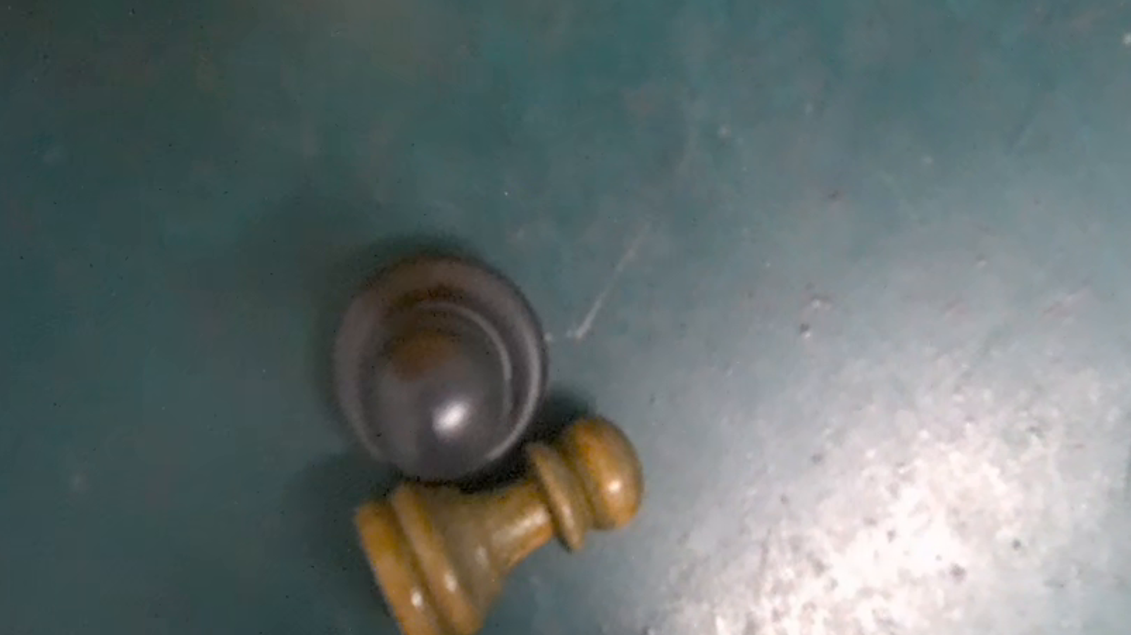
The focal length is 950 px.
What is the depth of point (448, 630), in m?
0.09
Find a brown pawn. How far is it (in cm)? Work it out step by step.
Position in the image: (438, 538)
Opposite edges: (380, 590), (634, 453)
Span in pixels = √((634 − 380)² + (590 − 453)²) = 289 px
True span ≈ 2.6 cm
Distance = focal length × true span ÷ span in pixels = 950 × 2.6 ÷ 289 = 8.5 cm
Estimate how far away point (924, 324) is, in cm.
10.4
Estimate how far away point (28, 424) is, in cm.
9.1
